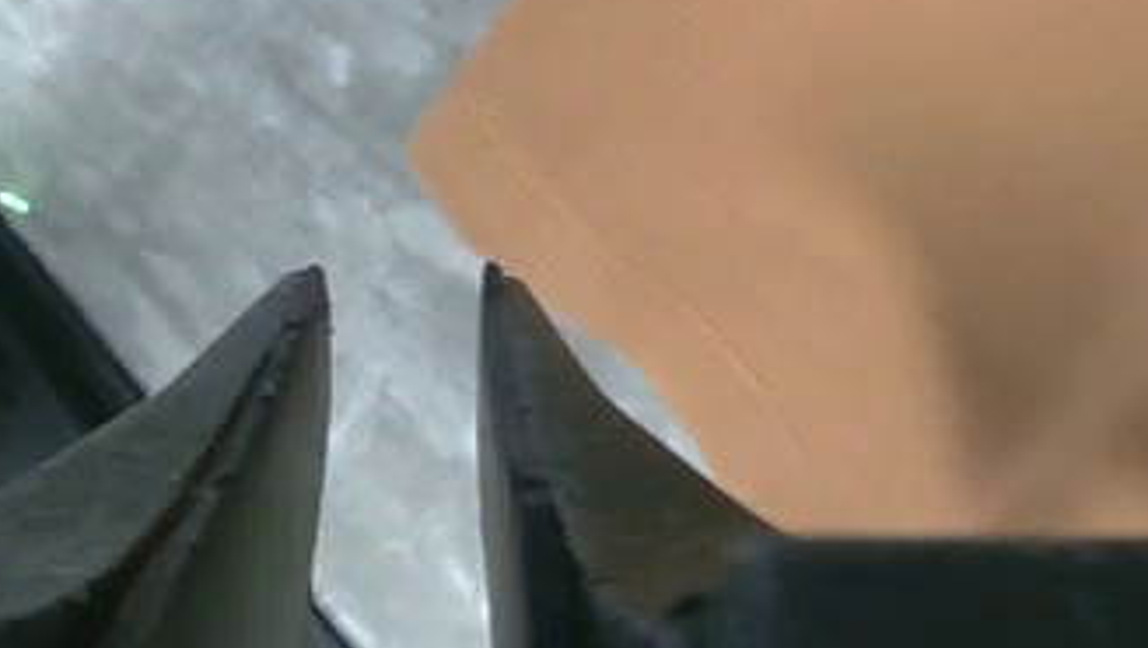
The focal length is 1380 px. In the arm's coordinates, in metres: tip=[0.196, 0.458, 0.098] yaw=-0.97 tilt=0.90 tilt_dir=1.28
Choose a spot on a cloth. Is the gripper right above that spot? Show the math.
Cloth: pixel (1016, 99)
Spot straight below the gripper: (747, 169)
Gap right in the picture ≈ 0.038 m
Gap up in the picture ≈ 0.015 m
Picture right, in the arm's axes = (cos(yaw), sin(yaw)) = (cos(-0.97), sin(-0.97)) = (0.565, -0.825)
Picture up, in the arm's axes = (-sin(yaw), cos(yaw)) = (0.825, 0.565)
Move = gap right × picture right + gap up × picture up = 0.038 × (0.565, -0.825) + 0.015 × (0.825, 0.565) = (0.034, -0.023) m
Target = tip + move = (0.196, 0.458) + (0.034, -0.023) = (0.230, 0.435) m
Distance to move = √(0.034² + (-0.023)²) = 0.041 m
Lined up (within 0.02 m)? 0.041 ≥ 0.02, so no
